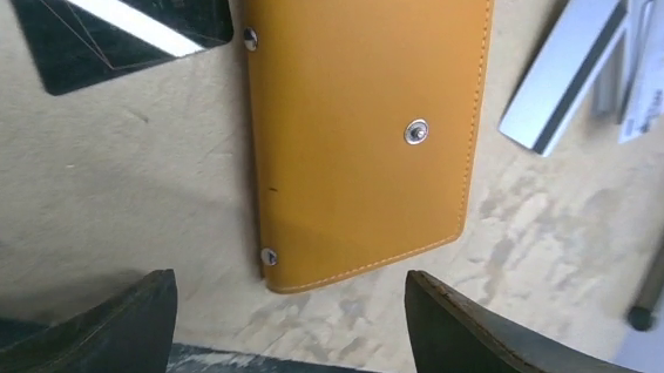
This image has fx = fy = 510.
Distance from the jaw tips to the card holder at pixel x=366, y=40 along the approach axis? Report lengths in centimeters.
4.7
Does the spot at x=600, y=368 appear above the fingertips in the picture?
no
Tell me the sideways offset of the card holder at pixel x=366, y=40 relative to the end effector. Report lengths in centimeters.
right 2.1
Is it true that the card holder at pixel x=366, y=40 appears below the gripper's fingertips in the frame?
no
